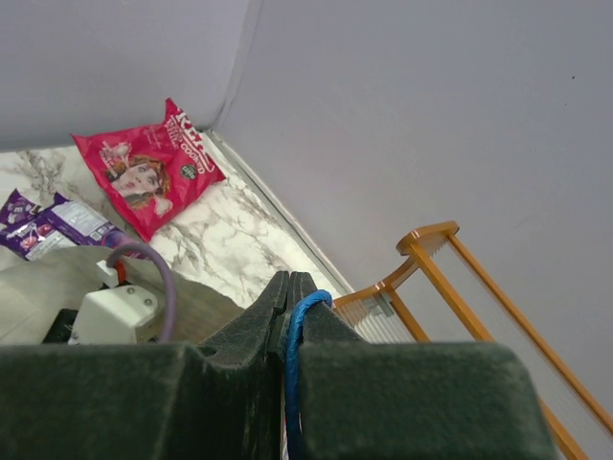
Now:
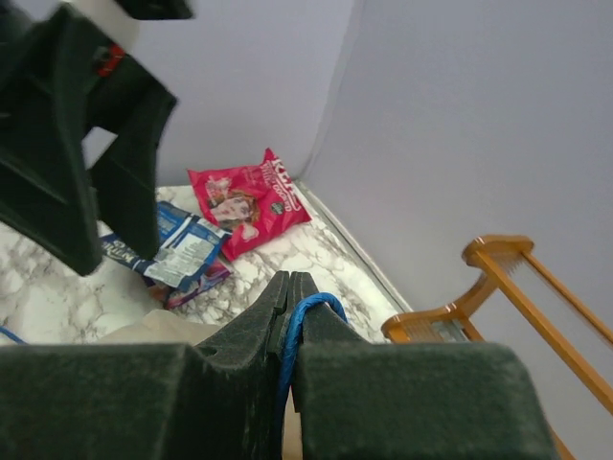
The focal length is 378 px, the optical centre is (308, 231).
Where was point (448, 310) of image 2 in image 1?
[378, 289]
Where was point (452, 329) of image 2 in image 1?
[381, 302]
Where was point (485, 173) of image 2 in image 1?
[410, 140]
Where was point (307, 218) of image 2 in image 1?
[223, 178]
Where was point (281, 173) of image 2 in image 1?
[188, 130]
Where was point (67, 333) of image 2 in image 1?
out of view
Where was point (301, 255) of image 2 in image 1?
[222, 222]
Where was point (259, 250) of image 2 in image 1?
[175, 222]
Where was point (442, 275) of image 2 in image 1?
[366, 237]
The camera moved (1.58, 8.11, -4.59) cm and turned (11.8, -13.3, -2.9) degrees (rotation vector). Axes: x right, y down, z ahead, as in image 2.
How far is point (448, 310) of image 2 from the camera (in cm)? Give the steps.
Same point in image 1: (378, 289)
Lens distortion: small
Corrected for the turn = (378, 289) rotated by (-11.8, 13.3, 2.9) degrees = (477, 387)
Shift in y = 387 - 310 = 77 px
Pixels from centre = 387 - 231 = 156 px
Depth = (focal length × move down - pixels from centre × move ahead) / shift = (378 × 8.11 - 156 × (-4.59)) / 77 = (3065.58 - (-716.04)) / 77 = 3781.62 / 77 = 49.1 cm
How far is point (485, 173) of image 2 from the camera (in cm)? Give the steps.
Same point in image 1: (410, 140)
Lens distortion: small
Corrected for the turn = (410, 140) rotated by (-11.8, 13.3, 2.9) degrees = (511, 223)
Shift in y = 223 - 173 = 50 px
Pixels from centre = 223 - 231 = -8 px
Depth = (focal length × move down - pixels from centre × move ahead) / shift = (378 × 8.11 - (-8) × (-4.59)) / 50 = (3065.58 - 36.72) / 50 = 3028.86 / 50 = 60.6 cm
